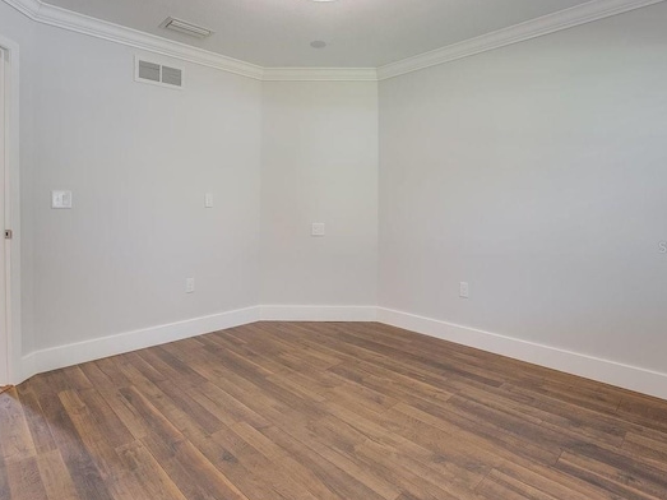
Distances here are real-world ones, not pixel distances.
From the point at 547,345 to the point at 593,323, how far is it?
355 millimetres

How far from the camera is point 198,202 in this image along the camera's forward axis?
3449 millimetres

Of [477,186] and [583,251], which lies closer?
[583,251]

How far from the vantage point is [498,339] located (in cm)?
324

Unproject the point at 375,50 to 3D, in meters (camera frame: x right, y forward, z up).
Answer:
(0.36, 3.38, 1.74)

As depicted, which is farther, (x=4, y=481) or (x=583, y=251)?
(x=583, y=251)

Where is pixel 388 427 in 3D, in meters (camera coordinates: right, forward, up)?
(0.29, 2.08, -0.95)

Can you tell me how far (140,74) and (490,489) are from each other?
11.6 feet

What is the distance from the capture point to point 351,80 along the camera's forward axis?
3.87 m

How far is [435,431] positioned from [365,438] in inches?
15.1

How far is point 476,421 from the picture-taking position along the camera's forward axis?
7.15 feet

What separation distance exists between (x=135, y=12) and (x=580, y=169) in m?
3.30

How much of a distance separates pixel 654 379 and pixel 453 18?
9.09ft

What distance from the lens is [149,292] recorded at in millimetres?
3189

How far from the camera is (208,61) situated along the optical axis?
340cm

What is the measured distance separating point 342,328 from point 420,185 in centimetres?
156

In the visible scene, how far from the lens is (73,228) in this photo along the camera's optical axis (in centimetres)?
274

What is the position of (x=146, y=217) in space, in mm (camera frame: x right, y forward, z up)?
(-1557, 3117, 269)

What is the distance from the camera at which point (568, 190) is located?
285 centimetres

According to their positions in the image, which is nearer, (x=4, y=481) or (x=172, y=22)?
(x=4, y=481)

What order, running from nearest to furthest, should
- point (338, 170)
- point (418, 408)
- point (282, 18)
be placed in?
point (418, 408) → point (282, 18) → point (338, 170)

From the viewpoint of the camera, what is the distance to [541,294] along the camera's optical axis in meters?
3.01

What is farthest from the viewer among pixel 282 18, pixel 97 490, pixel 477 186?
pixel 477 186
